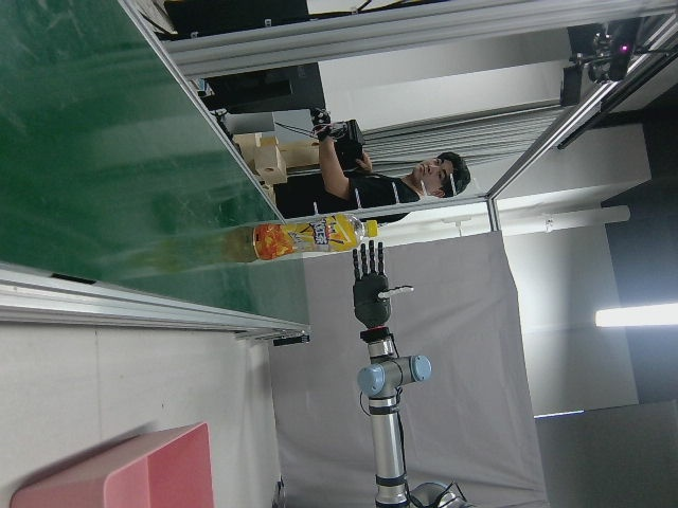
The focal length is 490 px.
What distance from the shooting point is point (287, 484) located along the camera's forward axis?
177.0cm

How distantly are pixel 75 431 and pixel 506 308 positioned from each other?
1534mm

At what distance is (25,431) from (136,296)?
281 mm

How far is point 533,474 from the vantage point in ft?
5.631

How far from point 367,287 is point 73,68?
1221 millimetres

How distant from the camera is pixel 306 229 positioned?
902 millimetres

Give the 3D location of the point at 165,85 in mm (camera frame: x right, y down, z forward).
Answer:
(-179, -173, 502)

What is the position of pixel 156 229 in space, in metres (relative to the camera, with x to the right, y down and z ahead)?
(-0.163, -0.022, 0.433)

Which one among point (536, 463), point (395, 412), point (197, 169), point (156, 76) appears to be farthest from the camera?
point (536, 463)

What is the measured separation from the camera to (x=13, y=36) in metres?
0.267

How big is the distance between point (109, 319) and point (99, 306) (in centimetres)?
3.5

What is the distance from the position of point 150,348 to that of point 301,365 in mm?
1012

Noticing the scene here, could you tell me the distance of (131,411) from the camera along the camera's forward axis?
75.7 centimetres

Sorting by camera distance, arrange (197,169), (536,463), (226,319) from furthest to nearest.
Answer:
(536,463) > (226,319) > (197,169)

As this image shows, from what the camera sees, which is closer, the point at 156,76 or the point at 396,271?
the point at 156,76

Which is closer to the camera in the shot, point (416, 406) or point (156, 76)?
point (156, 76)

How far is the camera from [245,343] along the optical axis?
1521mm

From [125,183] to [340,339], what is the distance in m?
1.497

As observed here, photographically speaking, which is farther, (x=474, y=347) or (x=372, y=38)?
(x=474, y=347)

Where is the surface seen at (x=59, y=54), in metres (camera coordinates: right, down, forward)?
(-0.180, -0.128, 0.313)

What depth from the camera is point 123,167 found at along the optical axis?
383mm

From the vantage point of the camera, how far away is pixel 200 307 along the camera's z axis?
526 mm

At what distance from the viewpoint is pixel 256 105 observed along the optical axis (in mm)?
1488
